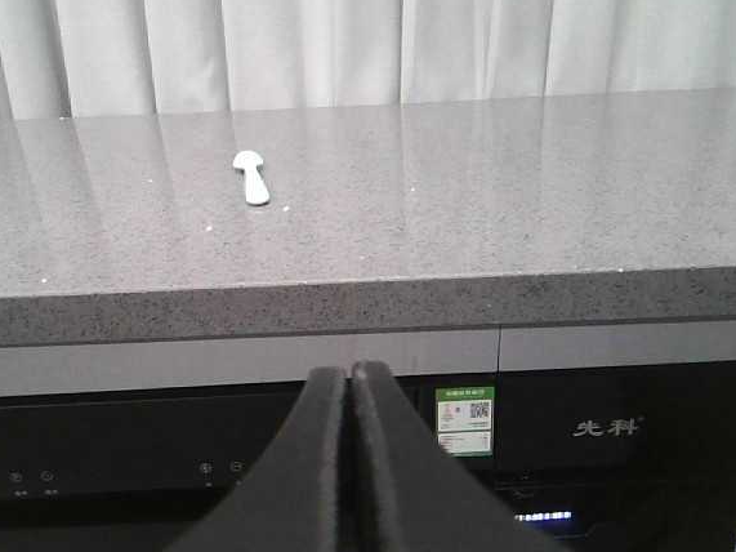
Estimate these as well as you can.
The camera sees the spot at pixel (716, 203) at a depth of 55.4 cm.
The camera sees the spot at pixel (656, 408) at a depth of 52.0 cm.
Looking through the camera, the spot at pixel (121, 121) is about 95.7 cm away.
The distance from the camera to the spot at pixel (128, 410) is 48.7 cm.
The image puts the spot at pixel (10, 266) at a depth of 47.9 cm.
Along the camera's viewing axis, the spot at pixel (496, 377) is 49.5 cm out.
